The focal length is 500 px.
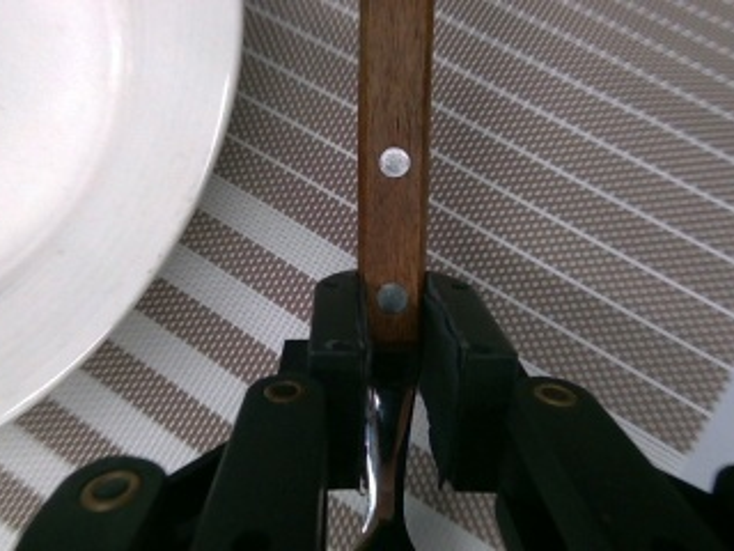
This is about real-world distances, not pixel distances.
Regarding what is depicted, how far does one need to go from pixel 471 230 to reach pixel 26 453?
0.468ft

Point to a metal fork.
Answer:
(395, 161)

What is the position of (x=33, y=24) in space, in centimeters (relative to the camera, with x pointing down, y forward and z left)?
(-7.9, 15.0, 10.5)

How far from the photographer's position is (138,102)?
124 millimetres

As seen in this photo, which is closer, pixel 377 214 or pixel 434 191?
pixel 377 214

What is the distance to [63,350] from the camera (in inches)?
4.20

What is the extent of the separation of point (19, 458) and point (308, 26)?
155 mm

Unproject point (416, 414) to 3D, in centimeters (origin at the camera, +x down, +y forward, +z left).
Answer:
(3.3, 11.9, -1.2)

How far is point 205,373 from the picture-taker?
13.9 cm

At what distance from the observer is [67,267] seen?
115 millimetres

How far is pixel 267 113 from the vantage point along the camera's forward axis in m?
0.151

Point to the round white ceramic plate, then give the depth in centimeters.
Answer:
(3, 196), 14.2 centimeters

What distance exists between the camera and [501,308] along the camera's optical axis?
139mm

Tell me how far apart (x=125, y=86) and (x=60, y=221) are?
41 mm

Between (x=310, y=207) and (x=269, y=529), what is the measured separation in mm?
109

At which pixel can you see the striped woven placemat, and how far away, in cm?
[590, 196], 14.4 cm

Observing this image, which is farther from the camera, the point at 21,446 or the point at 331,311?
the point at 21,446

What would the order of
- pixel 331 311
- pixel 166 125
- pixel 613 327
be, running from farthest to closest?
1. pixel 613 327
2. pixel 166 125
3. pixel 331 311

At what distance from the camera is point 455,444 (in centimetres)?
7.5

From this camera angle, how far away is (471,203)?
0.474 feet
